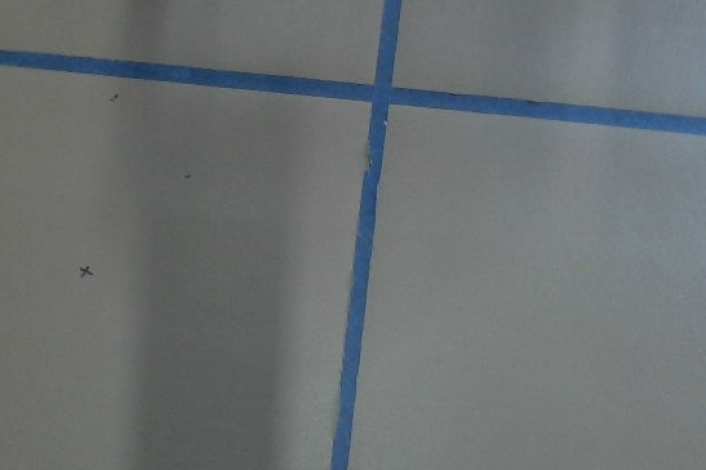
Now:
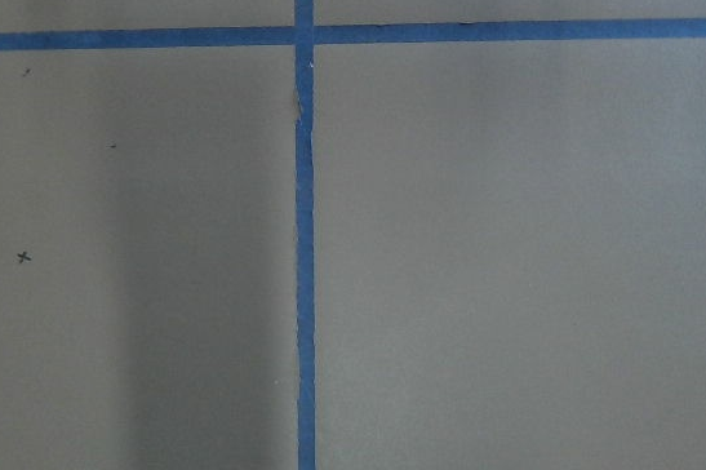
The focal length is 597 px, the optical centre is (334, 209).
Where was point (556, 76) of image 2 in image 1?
[612, 160]
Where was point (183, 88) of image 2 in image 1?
[262, 130]
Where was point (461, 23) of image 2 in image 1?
[529, 101]
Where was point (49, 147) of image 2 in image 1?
[126, 170]
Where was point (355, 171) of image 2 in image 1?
[415, 225]
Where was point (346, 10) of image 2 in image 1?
[424, 76]
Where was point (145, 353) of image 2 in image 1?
[191, 377]
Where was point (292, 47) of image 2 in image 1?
[369, 104]
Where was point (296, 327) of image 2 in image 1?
[341, 368]
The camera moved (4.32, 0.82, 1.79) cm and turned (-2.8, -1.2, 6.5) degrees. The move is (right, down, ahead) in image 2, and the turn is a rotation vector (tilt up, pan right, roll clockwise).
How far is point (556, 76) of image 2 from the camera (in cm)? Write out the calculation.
Match in image 1: (612, 160)
Lens distortion: small
Without the rotation = (612, 160) rotated by (2.8, 1.2, -6.5) degrees = (620, 97)
Parallax in x = 620 − 556 = 64 px
Pixels from centre = 620 − 334 = 286 px
Depth = (focal length × move right − pixels from centre × move ahead) / parallax = (597 × 4.32 − 286 × 1.79) / 64 = (2579.04 − 511.94) / 64 = 2067.1 / 64 = 32.3 cm
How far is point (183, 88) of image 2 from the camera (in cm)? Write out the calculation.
Match in image 1: (262, 130)
Lens distortion: small
Without the rotation = (262, 130) rotated by (2.8, 1.2, -6.5) degrees = (264, 108)
Parallax in x = 264 − 183 = 81 px
Pixels from centre = 264 − 334 = -70 px
Depth = (focal length × move right − pixels from centre × move ahead) / parallax = (597 × 4.32 − (-70) × 1.79) / 81 = (2579.04 − (-125.3)) / 81 = 2704.34 / 81 = 33.4 cm
